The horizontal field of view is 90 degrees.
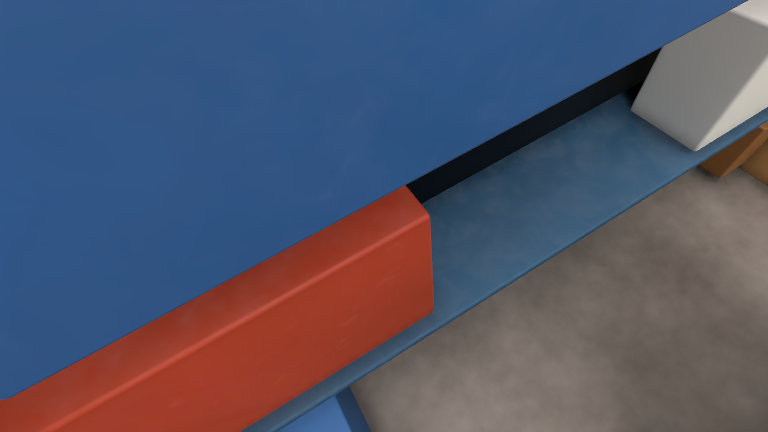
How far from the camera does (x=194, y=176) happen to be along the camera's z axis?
6.26 inches

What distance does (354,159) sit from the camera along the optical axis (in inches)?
7.88

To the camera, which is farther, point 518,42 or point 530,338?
point 530,338

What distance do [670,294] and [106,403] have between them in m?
1.294

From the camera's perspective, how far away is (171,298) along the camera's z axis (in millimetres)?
204

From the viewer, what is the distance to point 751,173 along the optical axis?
4.148 ft

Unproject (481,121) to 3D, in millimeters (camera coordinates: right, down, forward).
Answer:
(59, -57, 233)

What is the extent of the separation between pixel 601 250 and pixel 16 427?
1309 mm

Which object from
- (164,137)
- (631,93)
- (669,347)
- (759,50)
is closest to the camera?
(164,137)

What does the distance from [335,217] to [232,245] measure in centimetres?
5.8

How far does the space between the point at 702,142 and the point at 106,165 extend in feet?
3.152

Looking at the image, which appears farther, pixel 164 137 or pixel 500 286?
pixel 500 286

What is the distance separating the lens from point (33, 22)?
10.2cm

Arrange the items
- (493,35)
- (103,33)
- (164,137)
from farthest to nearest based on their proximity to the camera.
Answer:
(493,35), (164,137), (103,33)

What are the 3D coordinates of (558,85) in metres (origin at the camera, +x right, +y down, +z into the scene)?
(0.112, -0.083, 0.248)

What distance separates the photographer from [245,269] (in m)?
0.219

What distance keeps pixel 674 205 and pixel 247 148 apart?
4.814 ft

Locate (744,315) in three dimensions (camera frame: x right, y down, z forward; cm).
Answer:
(96.6, 26.7, 104.0)

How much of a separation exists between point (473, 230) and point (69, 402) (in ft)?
2.039

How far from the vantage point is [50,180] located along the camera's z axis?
132mm

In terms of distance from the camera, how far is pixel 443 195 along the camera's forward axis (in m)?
0.802

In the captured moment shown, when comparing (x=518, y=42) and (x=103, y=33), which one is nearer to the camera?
(x=103, y=33)

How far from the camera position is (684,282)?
1107 mm
